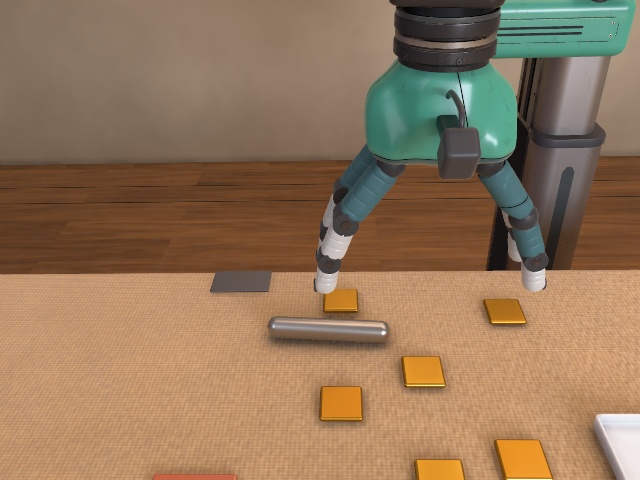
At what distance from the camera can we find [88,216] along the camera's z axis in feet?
7.514

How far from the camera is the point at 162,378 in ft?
1.873

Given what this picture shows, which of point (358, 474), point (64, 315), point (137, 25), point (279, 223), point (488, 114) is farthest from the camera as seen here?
point (137, 25)

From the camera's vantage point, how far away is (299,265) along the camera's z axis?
196.7 centimetres

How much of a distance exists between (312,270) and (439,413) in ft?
4.669

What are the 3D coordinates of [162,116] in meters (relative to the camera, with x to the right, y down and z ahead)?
(-0.699, -0.548, 2.561)

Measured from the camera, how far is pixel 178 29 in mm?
2355

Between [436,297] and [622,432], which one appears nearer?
[622,432]

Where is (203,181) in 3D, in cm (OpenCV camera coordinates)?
(-50.8, -25.5, 251.8)

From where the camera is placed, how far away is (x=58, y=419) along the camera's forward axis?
53.2 cm

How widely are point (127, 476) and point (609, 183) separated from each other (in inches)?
94.04

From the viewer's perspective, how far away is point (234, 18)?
232.6 cm

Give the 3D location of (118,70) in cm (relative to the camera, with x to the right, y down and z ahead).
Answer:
(-85.7, -72.1, 245.4)

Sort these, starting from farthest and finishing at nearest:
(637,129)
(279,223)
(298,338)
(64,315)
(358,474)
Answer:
1. (637,129)
2. (279,223)
3. (64,315)
4. (298,338)
5. (358,474)

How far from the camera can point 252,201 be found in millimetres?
2354

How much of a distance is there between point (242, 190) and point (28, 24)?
3.603 feet

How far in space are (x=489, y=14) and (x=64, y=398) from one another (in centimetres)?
49.6

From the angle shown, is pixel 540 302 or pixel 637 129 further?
pixel 637 129

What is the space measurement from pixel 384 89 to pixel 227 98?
2270 mm

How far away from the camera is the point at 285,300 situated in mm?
668

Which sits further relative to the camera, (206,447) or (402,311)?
(402,311)

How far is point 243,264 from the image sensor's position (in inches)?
78.02
